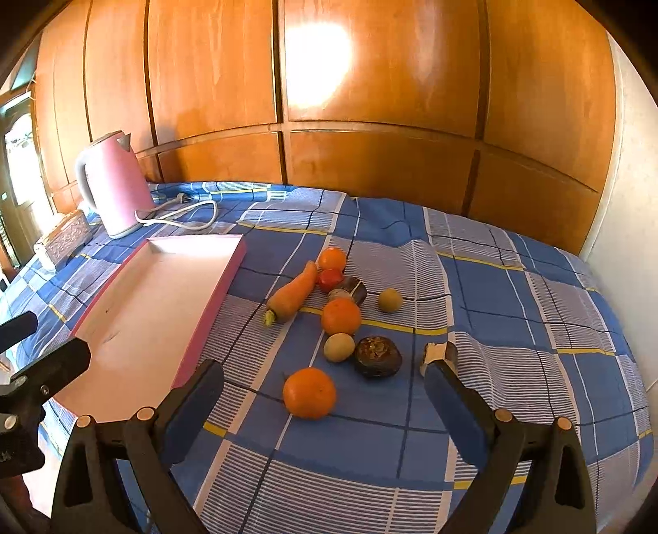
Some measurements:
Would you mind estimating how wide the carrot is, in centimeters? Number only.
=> 2.8
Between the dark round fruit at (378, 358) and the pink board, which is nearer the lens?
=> dark round fruit
